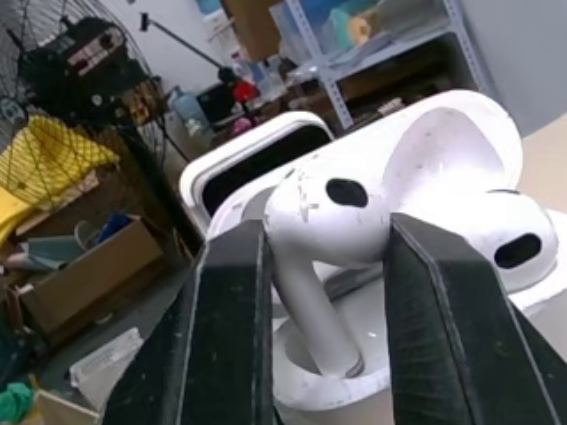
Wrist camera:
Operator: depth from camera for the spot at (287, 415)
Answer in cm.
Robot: 11.5 centimetres
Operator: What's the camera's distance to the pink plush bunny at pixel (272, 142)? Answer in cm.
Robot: not in frame
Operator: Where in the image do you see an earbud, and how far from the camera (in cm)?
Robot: (323, 250), 9.7 centimetres
